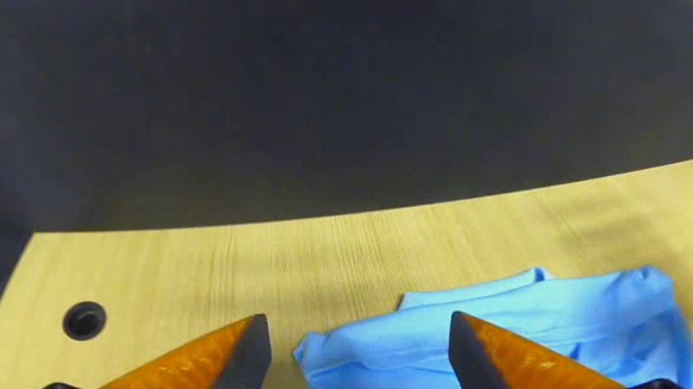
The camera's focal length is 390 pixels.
Operator: pixel [584, 309] or pixel [223, 269] nearer to camera
Robot: pixel [584, 309]
Operator: What is the distance between the camera and pixel [666, 250] in centimeters? Just the number.
Robot: 33.5
Operator: how much deeper in the frame is pixel [506, 226] than pixel [444, 52]
Report lengths in centimeters. Just the number.
Robot: 14.0
Operator: Is pixel [597, 75] at less than 14 cm from the camera? (Y/N)
Robot: N.
Operator: Is pixel [364, 339] out past 10 cm from the camera? (Y/N)
Robot: Y.
